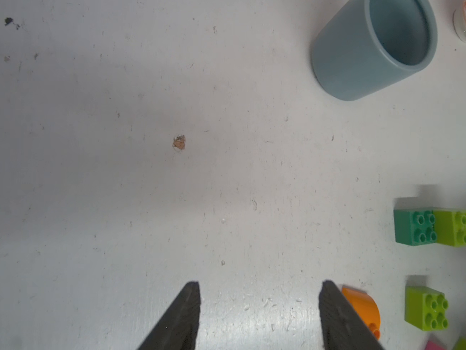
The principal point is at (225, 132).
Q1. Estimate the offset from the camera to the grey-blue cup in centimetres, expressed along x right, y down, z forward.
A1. (9.2, -7.3, 17.3)

